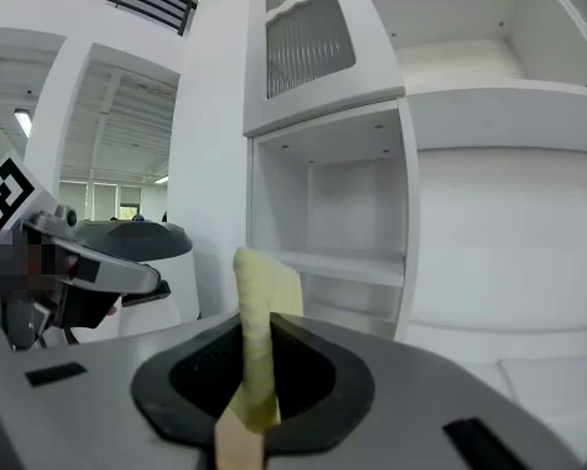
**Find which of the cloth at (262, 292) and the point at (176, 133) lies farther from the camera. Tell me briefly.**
I'd go with the point at (176, 133).

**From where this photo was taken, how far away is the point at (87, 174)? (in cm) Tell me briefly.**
It's about 299 cm away.

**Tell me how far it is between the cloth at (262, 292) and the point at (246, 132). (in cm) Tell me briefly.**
That's roughly 35 cm.

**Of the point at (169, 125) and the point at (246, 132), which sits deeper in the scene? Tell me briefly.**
The point at (169, 125) is further.

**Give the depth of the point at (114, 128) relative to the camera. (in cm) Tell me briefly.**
Depth: 185 cm.

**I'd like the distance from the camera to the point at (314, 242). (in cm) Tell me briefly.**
About 58 cm from the camera.

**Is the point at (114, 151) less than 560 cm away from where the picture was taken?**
yep

